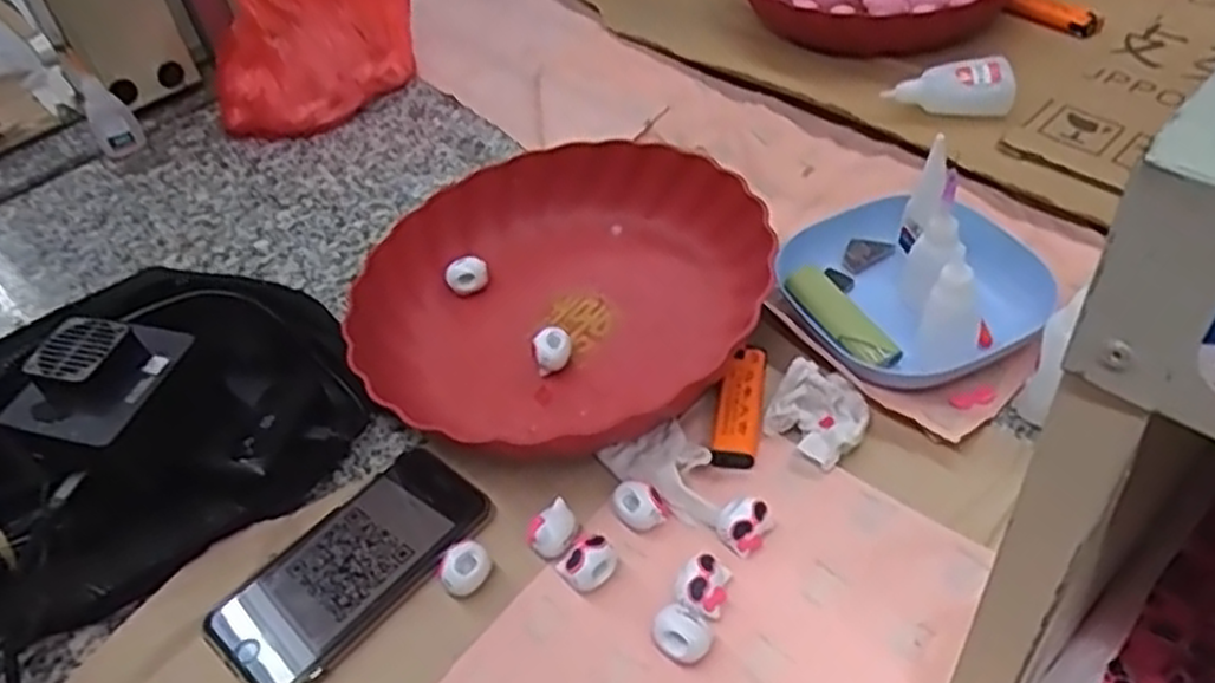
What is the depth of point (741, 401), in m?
0.47
